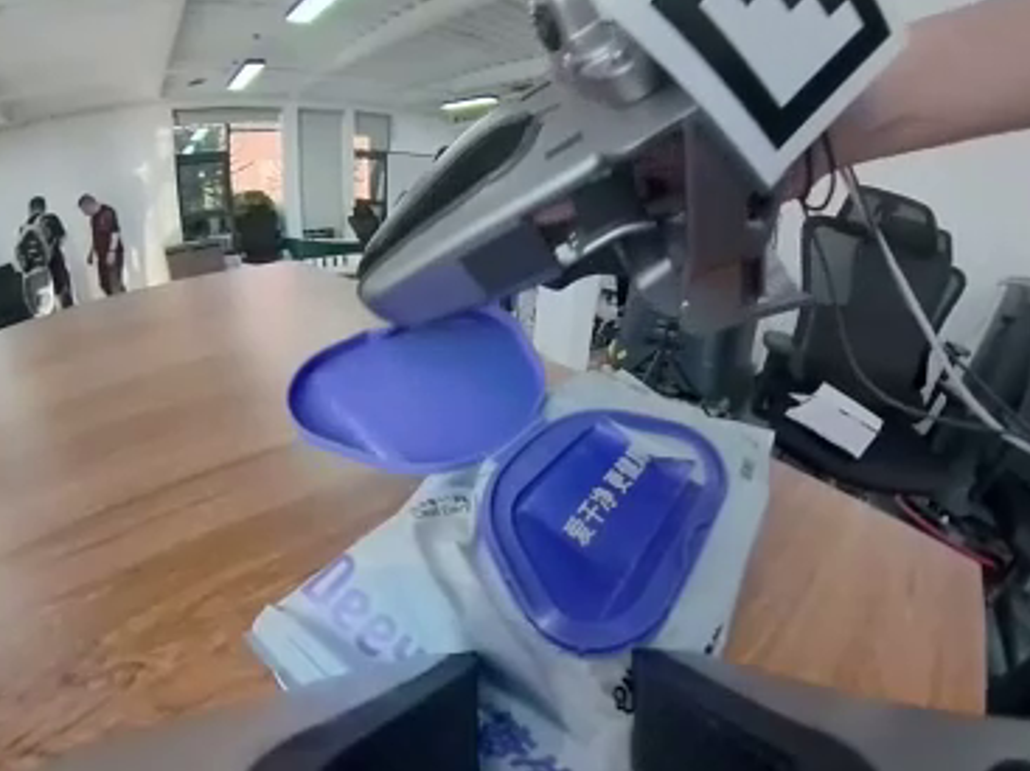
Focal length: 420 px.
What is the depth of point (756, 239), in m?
0.12
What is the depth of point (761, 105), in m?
0.08
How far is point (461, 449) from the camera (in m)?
0.15
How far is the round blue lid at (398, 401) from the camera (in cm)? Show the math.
Real size ≈ 10.2 cm
Opposite edges: (296, 421), (541, 374)
Apparent size = sqrt((541 - 296)^2 + (421 - 374)^2) = 249 px
Depth = focal length * real size / apparent size = 420 * 10.2 / 249 = 17.2 cm
